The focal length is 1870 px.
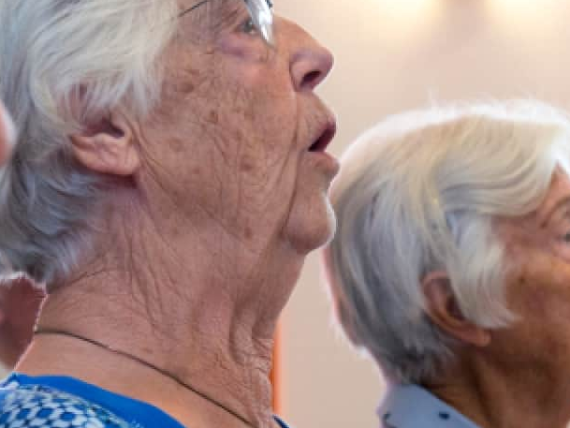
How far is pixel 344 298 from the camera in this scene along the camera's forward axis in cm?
230

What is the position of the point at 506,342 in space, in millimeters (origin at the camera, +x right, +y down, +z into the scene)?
(266, 154, 2238)

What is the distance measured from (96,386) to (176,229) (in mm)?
157

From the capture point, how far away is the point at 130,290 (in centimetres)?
162

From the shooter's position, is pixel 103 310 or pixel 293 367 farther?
pixel 293 367

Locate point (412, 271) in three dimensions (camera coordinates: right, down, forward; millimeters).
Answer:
(152, 68, 2233)

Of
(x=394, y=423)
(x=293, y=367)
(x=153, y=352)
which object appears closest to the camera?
(x=153, y=352)

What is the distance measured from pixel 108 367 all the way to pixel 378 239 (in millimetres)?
722

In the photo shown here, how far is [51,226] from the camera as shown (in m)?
1.64

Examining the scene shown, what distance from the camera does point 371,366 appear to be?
196 inches

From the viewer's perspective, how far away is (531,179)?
2.27 metres

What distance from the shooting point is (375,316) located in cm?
226

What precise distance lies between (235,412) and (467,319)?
640 millimetres

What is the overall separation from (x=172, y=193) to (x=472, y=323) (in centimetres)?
69

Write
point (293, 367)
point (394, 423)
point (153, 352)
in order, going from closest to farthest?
point (153, 352) < point (394, 423) < point (293, 367)

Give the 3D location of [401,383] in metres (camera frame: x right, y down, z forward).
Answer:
(0.14, 0.21, 2.27)

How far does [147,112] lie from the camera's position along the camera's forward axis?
1.61 metres

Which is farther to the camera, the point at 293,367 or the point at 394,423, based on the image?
the point at 293,367

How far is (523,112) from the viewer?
242 centimetres

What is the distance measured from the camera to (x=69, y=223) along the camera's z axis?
5.37ft

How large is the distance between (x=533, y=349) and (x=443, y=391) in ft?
0.40

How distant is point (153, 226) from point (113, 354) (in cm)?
12

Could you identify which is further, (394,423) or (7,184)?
(394,423)
